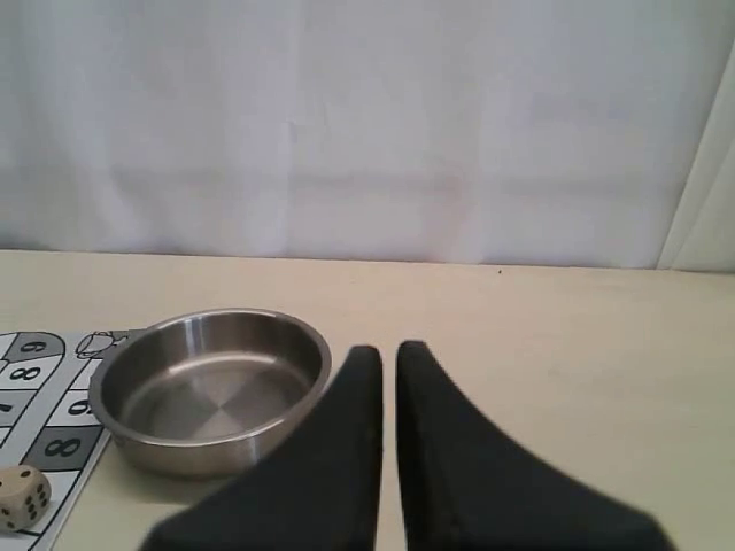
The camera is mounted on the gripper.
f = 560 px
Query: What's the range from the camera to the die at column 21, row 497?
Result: about 0.350 m
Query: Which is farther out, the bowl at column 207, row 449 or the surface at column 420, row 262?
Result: the surface at column 420, row 262
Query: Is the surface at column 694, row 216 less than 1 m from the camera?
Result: yes
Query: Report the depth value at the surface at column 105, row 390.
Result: about 0.424 m
